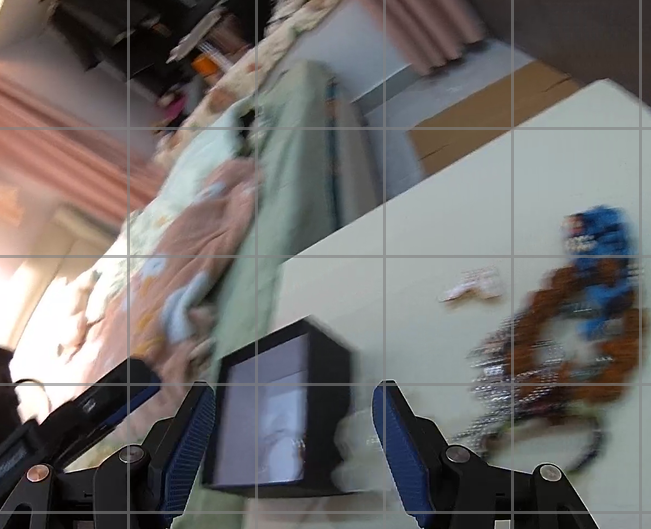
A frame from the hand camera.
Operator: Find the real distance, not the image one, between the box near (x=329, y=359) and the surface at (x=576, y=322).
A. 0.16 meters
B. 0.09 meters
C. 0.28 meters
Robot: A
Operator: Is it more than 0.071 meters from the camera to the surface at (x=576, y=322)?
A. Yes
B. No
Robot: A
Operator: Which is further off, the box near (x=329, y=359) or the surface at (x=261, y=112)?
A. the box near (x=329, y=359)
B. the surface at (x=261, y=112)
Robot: B
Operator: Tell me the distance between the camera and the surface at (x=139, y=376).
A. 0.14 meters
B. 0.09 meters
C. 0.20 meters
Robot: A
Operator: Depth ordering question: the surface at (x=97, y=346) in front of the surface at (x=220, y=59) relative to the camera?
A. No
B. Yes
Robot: B
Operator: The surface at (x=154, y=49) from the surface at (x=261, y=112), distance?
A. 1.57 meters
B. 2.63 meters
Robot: A
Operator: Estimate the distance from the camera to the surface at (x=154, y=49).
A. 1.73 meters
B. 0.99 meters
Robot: A
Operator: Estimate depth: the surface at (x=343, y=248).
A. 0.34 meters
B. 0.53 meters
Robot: A
